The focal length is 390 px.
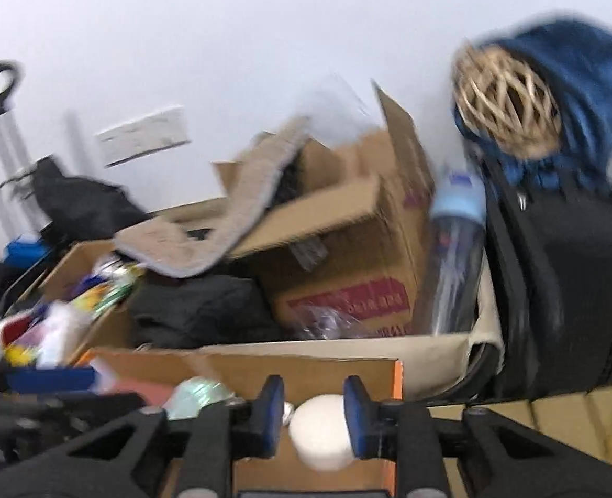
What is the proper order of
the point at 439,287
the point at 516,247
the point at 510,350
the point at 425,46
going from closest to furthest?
the point at 510,350 < the point at 516,247 < the point at 439,287 < the point at 425,46

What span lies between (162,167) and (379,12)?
590 mm

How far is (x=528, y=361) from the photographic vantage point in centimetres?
27.4

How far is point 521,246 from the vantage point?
34.7 centimetres

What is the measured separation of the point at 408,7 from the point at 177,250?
1.964 feet

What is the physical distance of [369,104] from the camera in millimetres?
724

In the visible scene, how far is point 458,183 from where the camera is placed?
42.5 centimetres

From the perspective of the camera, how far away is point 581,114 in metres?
0.46

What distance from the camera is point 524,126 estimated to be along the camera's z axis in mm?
531

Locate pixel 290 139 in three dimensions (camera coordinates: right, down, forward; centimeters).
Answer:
(-2.2, -15.9, 55.1)

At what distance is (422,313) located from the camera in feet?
1.32

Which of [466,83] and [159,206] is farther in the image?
[159,206]

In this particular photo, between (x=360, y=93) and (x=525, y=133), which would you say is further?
(x=360, y=93)

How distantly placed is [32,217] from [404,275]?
1150mm

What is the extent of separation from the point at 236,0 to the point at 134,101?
1.074 feet

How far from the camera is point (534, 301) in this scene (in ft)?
0.93

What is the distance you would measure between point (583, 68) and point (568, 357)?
44.5 centimetres

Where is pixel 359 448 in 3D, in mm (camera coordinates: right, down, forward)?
(14, 50, 88)

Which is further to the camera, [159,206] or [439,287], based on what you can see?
[159,206]

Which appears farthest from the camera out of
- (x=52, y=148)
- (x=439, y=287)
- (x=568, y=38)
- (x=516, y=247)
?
(x=52, y=148)

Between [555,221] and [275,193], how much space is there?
0.38 meters

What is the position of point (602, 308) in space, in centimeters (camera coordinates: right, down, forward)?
(39.8, 6.7, 40.8)

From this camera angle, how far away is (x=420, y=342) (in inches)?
13.74
